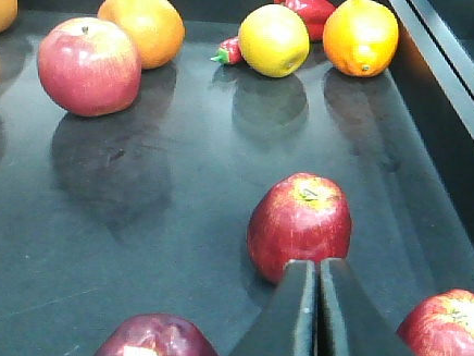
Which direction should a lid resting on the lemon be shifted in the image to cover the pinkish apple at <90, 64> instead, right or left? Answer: Left
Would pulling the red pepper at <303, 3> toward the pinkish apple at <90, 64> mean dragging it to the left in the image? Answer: Yes
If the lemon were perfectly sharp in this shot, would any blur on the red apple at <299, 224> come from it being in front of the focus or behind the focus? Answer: In front of the focus
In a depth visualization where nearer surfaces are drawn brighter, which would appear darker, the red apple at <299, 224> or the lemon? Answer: The lemon
